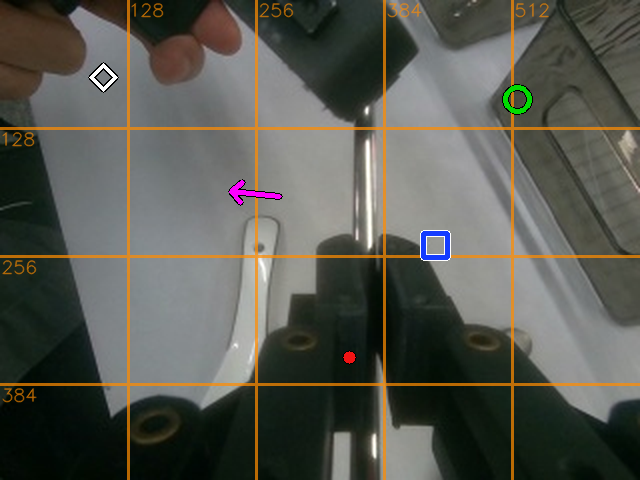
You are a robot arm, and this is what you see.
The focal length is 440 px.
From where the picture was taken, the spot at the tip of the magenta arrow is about 0.234 m away.
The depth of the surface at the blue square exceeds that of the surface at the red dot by 0.161 m.
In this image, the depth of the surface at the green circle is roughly 0.235 m.
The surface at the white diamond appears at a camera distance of 0.248 m.
